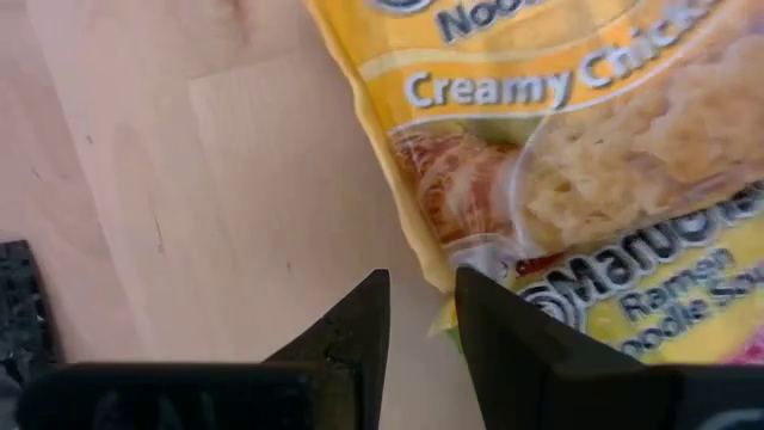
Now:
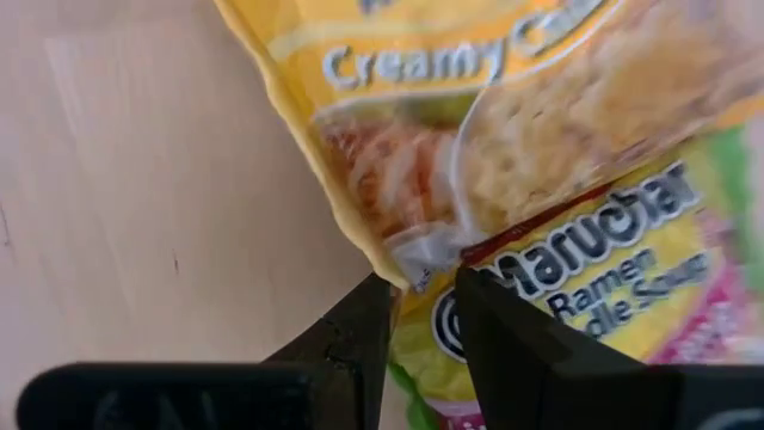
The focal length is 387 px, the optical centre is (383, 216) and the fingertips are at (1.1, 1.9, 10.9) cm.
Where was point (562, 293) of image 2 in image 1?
[635, 292]
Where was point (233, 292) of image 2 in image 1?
[335, 292]
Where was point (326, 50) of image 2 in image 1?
[409, 75]
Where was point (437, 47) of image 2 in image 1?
[507, 75]
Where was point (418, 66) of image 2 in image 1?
[488, 91]
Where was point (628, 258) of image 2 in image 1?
[702, 258]
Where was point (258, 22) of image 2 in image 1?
[353, 48]
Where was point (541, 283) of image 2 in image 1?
[613, 283]
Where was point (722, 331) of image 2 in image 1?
out of view
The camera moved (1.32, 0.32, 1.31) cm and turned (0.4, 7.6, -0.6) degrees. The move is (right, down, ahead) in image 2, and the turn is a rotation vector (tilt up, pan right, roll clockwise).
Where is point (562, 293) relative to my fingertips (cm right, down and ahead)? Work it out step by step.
Match in image 1: (635, 292)
Lens distortion: small
Corrected for the turn = (635, 292) rotated by (-0.4, -7.6, 0.6) degrees = (567, 291)
Disparity in x = 567 - 562 = 5 px, too small to triangulate
Depth by eye ~ 10.7 cm
Right of the camera = (x - centre x) * depth / focal length = (562 - 383) * 10.7 / 387 = 4.9 cm
Down from the camera = (y - centre y) * depth / focal length = (293 - 216) * 10.7 / 387 = 2.1 cm
From the fingertips = (right, down, depth) - fingertips = (4.9, 2.1, 10.7) - (1.1, 1.9, 10.9) = (3.8, 0.2, -0.2) cm
If I closed now, would that point be between the fingertips? maybe
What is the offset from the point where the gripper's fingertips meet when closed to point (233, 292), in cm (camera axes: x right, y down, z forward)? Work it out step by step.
Match in image 1: (335, 292)
Lens distortion: small
Corrected for the turn = (335, 292) rotated by (-0.4, -7.6, 0.6) degrees = (281, 296)
Disparity in x = 281 - 233 = 48 px
Pixels from centre = 281 - 383 = -102 px
Depth = (focal length * move right - pixels from centre * move ahead) / disparity = (387 * 1.32 - (-102) * 1.31) / 48 = (510.84 - (-133.62)) / 48 = 644.46 / 48 = 13.4 cm
Right of the camera = (x - centre x) * depth / focal length = (233 - 383) * 13.4 / 387 = -5.2 cm
Down from the camera = (y - centre y) * depth / focal length = (292 - 216) * 13.4 / 387 = 2.6 cm
From the fingertips = (right, down, depth) - fingertips = (-5.2, 2.6, 13.4) - (1.1, 1.9, 10.9) = (-6.3, 0.7, 2.5) cm
If I closed now, would that point be between the fingertips? no
